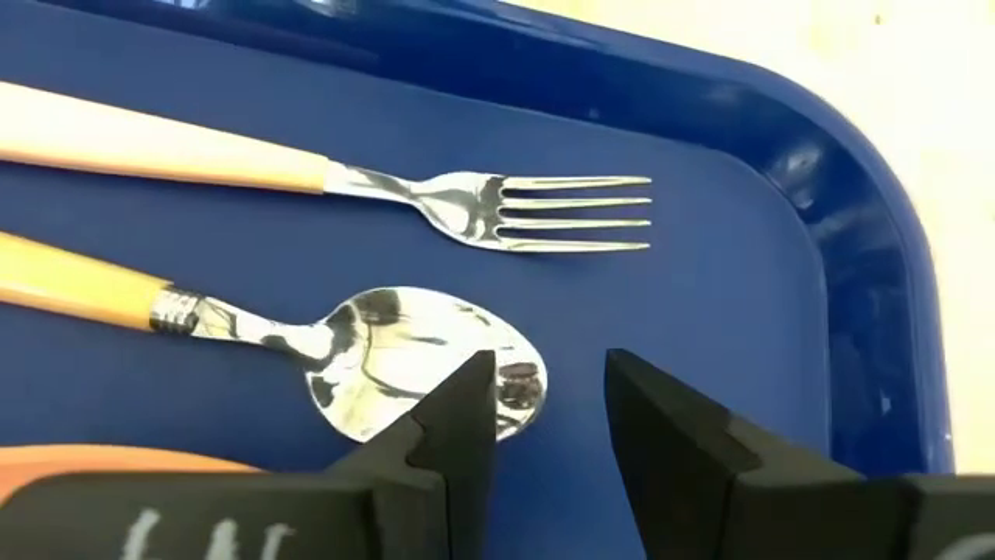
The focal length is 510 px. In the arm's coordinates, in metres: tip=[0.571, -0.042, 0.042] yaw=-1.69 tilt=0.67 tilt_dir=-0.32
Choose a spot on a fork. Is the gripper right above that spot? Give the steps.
Fork: at (391, 187)
Going straight down, the gripper lands at: (521, 383)
Error right in the image ≈ -0.038 m
Error up in the image ≈ 0.053 m
Image right, in the arm's axes = (cos(yaw), sin(yaw)) = (cos(-1.69), sin(-1.69)) = (-0.119, -0.993)
Image up, in the arm's axes = (-sin(yaw), cos(yaw)) = (0.993, -0.119)
Move = error right · image right + error up · image up = -0.038 · (-0.119, -0.993) + 0.053 · (0.993, -0.119) = (0.057, 0.031) m
Target = tip + move = (0.571, -0.042) + (0.057, 0.031) = (0.628, -0.011) m
Distance to move = √(0.057² + 0.031²) = 0.065 m
Lined up (within 0.02 m)? 0.065 ≥ 0.02, so no
